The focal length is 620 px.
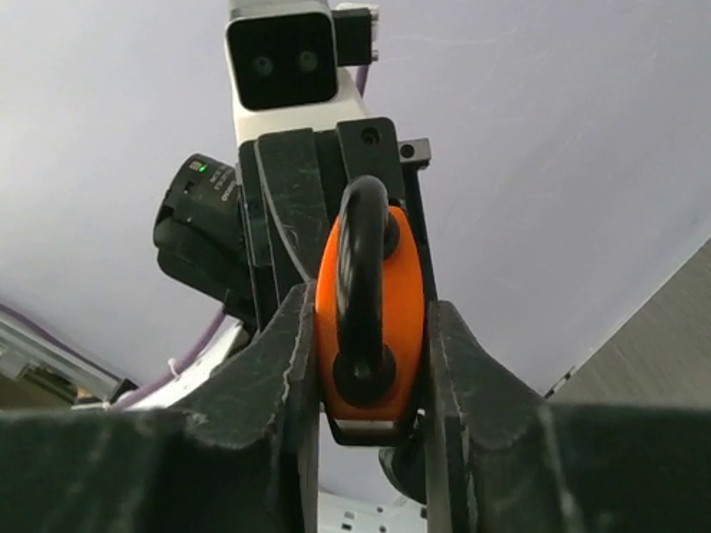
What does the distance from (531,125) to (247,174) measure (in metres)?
0.522

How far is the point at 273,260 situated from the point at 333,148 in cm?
4.8

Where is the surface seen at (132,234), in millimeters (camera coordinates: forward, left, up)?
(753, 264, 39)

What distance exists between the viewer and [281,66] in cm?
24.9

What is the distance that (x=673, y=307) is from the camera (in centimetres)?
64.4

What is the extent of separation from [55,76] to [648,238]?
0.710 metres

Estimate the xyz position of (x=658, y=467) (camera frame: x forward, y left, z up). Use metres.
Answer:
(0.032, -0.016, -0.011)

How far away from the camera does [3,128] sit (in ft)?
2.317

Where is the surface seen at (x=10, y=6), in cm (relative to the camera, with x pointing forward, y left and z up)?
(65.3, 35.9, 27.2)

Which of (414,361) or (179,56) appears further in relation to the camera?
(179,56)

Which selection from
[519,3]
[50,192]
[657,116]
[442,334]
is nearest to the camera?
[442,334]

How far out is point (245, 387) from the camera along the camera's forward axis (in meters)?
0.090

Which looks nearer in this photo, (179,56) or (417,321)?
(417,321)

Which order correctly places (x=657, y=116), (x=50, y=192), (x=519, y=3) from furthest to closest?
(x=50, y=192) → (x=657, y=116) → (x=519, y=3)

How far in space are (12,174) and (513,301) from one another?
0.615 m

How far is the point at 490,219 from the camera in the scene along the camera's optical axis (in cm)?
73.5

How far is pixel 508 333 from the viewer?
79.5cm

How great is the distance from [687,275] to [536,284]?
175 millimetres

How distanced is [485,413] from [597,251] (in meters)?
0.725

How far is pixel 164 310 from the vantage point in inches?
31.17

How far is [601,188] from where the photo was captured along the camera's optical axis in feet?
2.349

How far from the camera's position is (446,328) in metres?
0.117

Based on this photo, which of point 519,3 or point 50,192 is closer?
point 519,3
